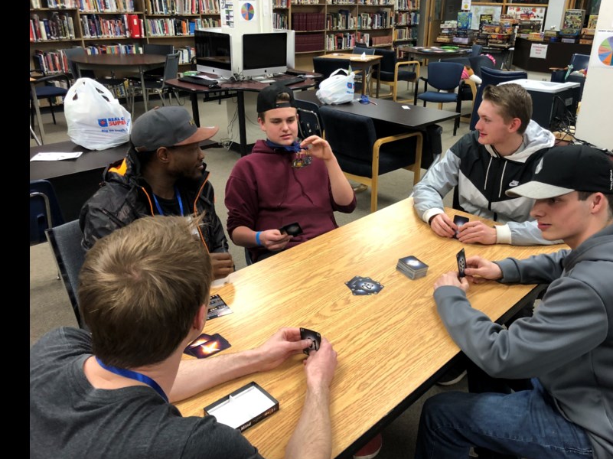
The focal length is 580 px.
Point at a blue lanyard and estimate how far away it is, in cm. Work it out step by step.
Pixel: (135, 377)
Opposite edges: (96, 359), (169, 401)
Apparent size = √((169 - 96)² + (401 - 359)²) = 84 px
Real size ≈ 15.6 cm
Distance from the camera = focal length · real size / apparent size = 580 · 15.6 / 84 = 107.7 cm
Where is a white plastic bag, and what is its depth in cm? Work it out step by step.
Pixel: (96, 116)
Opposite edges: (73, 85), (117, 144)
Apparent size = √((117 - 73)² + (144 - 85)²) = 74 px
Real size ≈ 34.8 cm
Distance from the camera = focal length · real size / apparent size = 580 · 34.8 / 74 = 272.8 cm
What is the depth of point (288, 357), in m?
1.43
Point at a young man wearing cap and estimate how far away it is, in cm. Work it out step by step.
Pixel: (284, 182)
Opposite edges: (275, 252), (291, 92)
Apparent size = √((291 - 275)² + (252 - 92)²) = 161 px
Real size ≈ 60.2 cm
Distance from the camera = focal length · real size / apparent size = 580 · 60.2 / 161 = 216.9 cm
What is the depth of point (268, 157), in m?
2.16
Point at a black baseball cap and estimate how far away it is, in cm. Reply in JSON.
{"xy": [569, 174], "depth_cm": 146.3}
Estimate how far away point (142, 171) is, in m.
1.86
